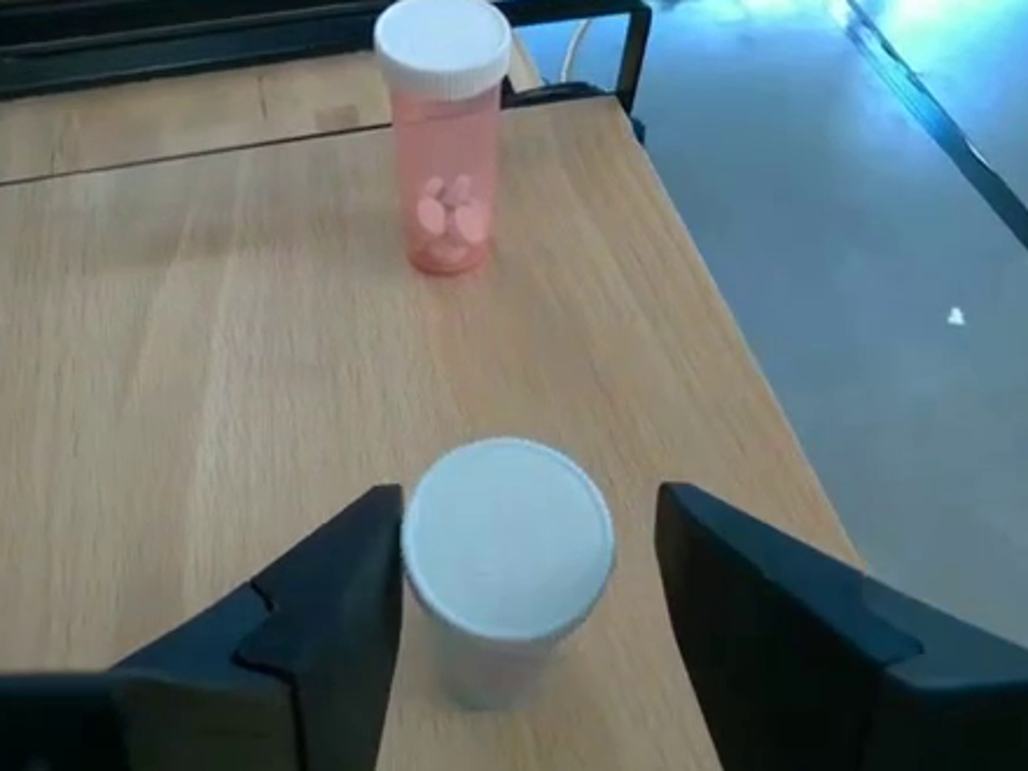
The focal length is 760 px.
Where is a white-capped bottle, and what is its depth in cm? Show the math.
Position in the image: (508, 561)
Edges: (473, 441), (547, 663)
Span in pixels = √((547 - 473)² + (663 - 441)²) = 234 px
Real span ≈ 2.8 cm
Depth = focal length × real span / span in pixels = 760 × 2.8 / 234 = 9.1 cm
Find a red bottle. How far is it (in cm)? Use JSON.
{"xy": [445, 132], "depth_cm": 15.5}
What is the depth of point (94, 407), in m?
0.169
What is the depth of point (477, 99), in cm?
14.8
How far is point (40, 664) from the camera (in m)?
0.140
